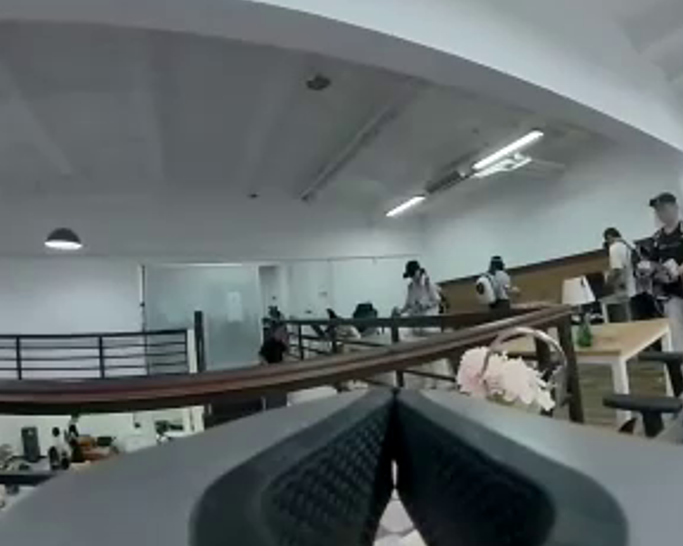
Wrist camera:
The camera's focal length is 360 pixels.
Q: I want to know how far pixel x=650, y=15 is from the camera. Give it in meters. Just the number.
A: 2.19
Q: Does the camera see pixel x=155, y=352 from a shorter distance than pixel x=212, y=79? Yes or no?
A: No
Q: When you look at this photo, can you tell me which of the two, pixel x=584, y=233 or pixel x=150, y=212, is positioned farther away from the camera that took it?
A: pixel x=150, y=212
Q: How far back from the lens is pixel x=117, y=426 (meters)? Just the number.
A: 5.68
